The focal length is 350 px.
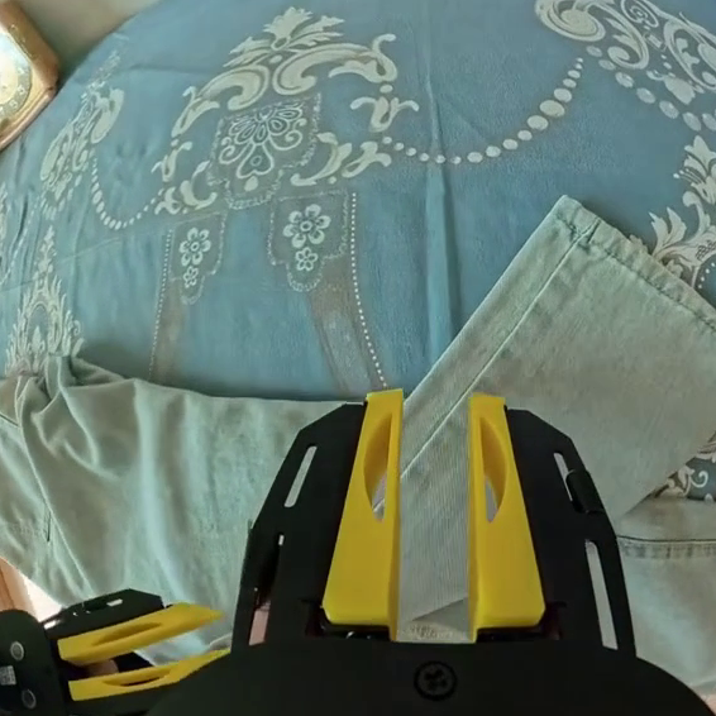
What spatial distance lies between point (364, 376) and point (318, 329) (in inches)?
1.71

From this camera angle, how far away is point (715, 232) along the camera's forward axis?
0.151m

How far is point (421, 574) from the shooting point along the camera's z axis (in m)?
0.179

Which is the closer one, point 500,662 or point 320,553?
point 500,662

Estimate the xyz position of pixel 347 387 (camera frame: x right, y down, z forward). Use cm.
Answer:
(-0.7, 1.8, 21.8)

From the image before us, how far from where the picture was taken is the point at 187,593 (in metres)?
0.231

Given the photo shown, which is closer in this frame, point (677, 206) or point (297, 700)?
point (297, 700)

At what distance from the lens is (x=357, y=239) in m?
0.226

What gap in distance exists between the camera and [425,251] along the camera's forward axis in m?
0.212

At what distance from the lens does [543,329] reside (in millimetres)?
175

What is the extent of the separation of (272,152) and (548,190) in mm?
203

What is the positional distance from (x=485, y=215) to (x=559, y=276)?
0.199 ft

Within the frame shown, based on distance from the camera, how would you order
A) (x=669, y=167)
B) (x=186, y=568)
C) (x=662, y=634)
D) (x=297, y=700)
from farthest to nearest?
(x=186, y=568), (x=669, y=167), (x=662, y=634), (x=297, y=700)

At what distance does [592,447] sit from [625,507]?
0.041 m

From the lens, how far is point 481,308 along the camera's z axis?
0.190 m

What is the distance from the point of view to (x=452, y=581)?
0.174m

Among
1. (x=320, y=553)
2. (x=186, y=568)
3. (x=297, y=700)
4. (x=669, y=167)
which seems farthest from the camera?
(x=186, y=568)

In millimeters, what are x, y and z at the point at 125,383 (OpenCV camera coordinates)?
(-189, 14, 260)

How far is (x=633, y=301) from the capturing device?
0.160m

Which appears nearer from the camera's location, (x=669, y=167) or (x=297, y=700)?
(x=297, y=700)

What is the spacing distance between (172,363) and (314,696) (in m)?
0.272

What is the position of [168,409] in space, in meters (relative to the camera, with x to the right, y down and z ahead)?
(-0.140, 0.033, 0.245)

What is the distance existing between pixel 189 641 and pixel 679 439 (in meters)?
0.399
